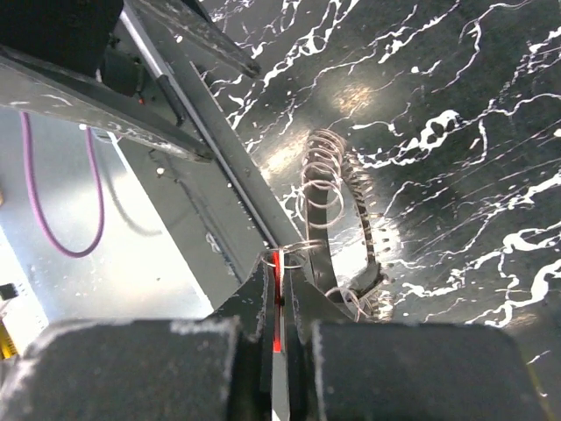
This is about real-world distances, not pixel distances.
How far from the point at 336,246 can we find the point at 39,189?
0.518 meters

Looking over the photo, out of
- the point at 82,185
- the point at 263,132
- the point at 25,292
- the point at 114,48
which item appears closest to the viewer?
the point at 263,132

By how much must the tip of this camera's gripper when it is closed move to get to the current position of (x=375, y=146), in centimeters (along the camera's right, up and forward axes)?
(9.6, 9.0, 20.5)

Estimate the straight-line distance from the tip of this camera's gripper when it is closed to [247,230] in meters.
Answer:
0.279

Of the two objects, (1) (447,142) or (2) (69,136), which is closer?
(1) (447,142)

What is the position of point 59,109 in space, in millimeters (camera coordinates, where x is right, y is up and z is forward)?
(-75, 35, 113)

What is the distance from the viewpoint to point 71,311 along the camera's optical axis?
22.90 inches

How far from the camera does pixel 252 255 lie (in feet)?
1.394

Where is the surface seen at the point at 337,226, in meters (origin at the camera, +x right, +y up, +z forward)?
(0.059, -0.014, 0.381)

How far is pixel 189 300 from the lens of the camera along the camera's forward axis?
47.4 cm

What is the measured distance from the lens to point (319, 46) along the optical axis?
0.365m

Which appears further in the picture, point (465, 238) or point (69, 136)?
point (69, 136)

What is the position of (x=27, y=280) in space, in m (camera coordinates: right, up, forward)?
(-0.471, -0.121, 0.624)

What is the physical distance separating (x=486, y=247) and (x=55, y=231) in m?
0.630

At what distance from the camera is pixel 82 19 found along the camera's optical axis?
140 millimetres

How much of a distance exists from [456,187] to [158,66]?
39.2 centimetres

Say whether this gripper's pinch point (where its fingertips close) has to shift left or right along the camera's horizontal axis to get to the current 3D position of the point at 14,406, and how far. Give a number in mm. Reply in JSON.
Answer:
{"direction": "left", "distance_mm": 21}

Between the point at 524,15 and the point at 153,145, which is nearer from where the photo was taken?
the point at 153,145

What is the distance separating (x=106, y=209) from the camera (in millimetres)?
521

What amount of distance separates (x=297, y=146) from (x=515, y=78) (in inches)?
8.41

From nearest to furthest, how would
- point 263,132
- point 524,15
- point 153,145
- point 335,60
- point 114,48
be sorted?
point 153,145 → point 524,15 → point 335,60 → point 263,132 → point 114,48

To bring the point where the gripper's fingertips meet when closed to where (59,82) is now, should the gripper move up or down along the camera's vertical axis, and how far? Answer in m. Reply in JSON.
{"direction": "up", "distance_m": 0.062}

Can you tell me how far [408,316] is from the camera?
1.182ft

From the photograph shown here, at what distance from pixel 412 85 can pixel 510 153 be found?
109 mm

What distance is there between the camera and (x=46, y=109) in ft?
0.370

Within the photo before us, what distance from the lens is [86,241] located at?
21.51 inches

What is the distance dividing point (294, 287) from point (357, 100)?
30.0cm
